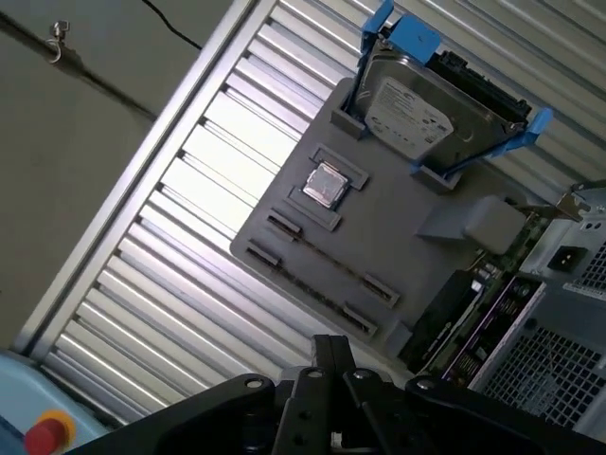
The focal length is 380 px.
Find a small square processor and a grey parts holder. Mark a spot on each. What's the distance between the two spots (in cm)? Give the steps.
Small square processor: pixel (325, 187), depth ~ 35.0 cm
Grey parts holder: pixel (347, 255), depth ~ 36.2 cm
Difference in the image plane ~ 6.8 cm
Depth difference = 36.2 - 35.0 = 1.2 cm
Straight-line distance = sqrt(difference in the image plane**2 + depth difference**2) = sqrt(6.8**2 + 1.2**2) = 6.9 cm
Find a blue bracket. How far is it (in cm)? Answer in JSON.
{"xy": [526, 137], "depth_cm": 21.4}
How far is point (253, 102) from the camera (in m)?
0.370
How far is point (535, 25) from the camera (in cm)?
36.1
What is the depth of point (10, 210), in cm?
119.4
